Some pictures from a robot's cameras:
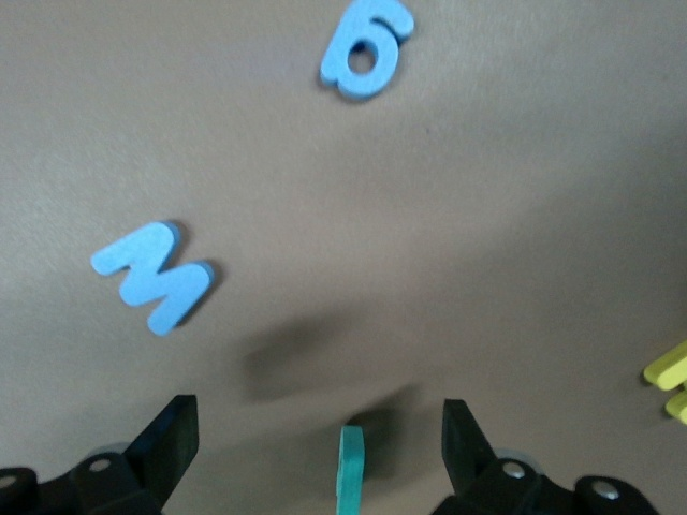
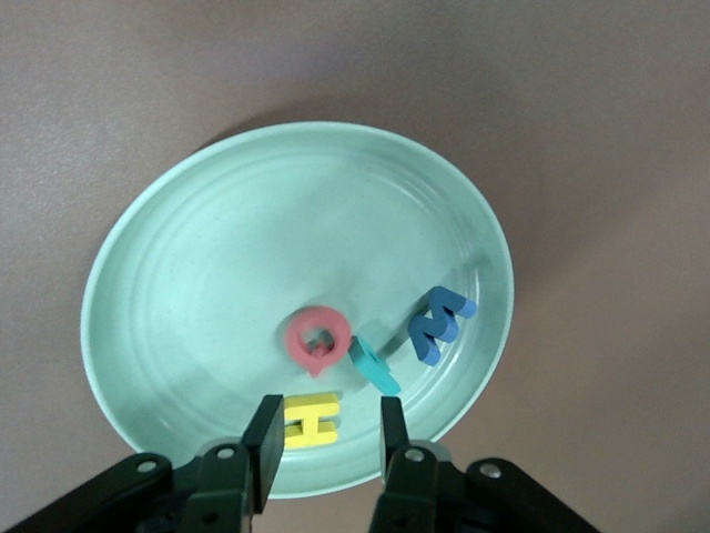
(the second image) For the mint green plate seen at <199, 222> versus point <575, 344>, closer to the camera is the mint green plate seen at <199, 222>.
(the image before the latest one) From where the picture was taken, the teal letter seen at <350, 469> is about 15.0 cm away.
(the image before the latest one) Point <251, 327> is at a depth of 16.4 cm.
